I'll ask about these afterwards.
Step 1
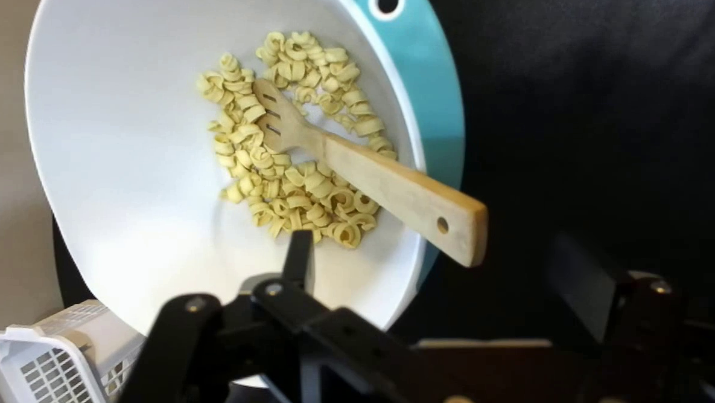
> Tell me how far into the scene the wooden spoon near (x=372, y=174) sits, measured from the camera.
I'd say 224mm.
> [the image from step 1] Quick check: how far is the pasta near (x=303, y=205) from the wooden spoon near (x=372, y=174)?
Straight line: 175mm.
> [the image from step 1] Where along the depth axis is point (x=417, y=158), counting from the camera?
Depth: 201mm.
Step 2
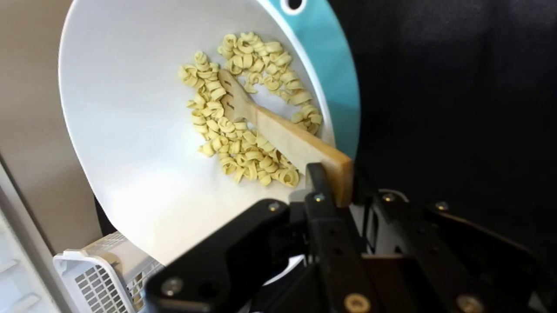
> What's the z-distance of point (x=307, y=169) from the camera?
It's 163mm away.
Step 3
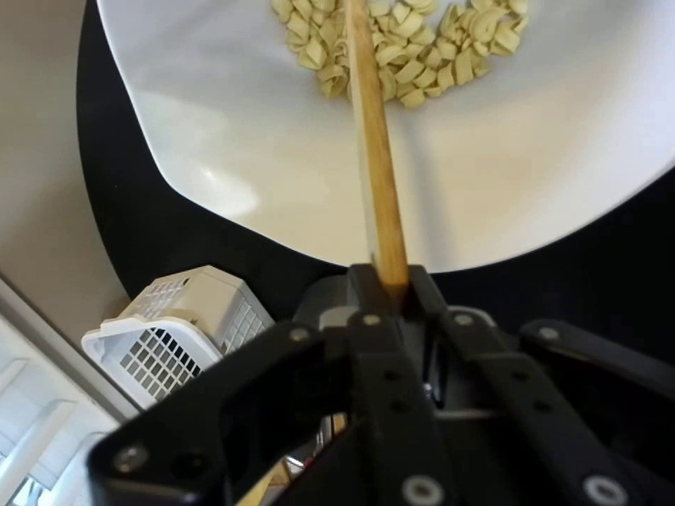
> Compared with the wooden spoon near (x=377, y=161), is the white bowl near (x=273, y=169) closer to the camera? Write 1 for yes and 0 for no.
0
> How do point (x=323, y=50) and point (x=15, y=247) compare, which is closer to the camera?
Point (x=323, y=50) is nearer.
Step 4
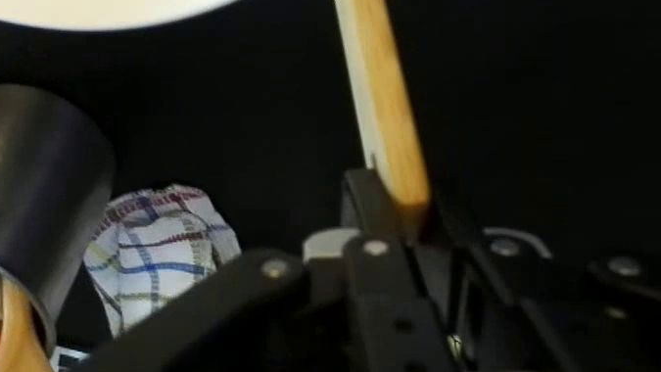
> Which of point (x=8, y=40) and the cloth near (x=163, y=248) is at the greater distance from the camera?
The cloth near (x=163, y=248), by depth.
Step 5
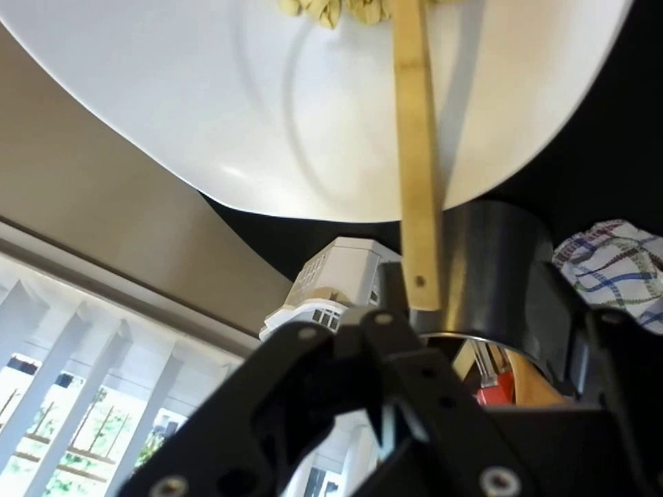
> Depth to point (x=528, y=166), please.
Its depth is about 432mm.
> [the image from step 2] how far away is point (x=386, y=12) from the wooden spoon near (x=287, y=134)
Just about 170mm.
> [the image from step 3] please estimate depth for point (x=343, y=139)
Around 387mm.
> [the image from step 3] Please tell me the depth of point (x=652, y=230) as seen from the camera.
I'd estimate 416mm.
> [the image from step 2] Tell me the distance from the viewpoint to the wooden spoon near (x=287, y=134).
Somewhere near 220mm.
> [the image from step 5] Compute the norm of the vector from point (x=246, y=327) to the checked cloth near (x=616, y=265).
~505mm
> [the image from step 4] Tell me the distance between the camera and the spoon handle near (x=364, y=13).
Depth: 177mm.
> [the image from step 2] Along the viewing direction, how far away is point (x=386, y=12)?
I'd estimate 297mm.
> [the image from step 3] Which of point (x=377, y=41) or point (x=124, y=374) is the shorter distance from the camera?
It's point (x=377, y=41).
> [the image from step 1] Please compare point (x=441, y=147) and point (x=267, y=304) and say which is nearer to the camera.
Point (x=267, y=304).
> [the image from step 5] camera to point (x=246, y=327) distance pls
It's about 762mm away.
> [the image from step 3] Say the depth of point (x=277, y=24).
Maybe 358mm.
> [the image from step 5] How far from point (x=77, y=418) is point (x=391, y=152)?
Best guess: 575mm.
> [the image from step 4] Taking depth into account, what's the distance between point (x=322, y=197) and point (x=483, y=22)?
I'd say 176mm.
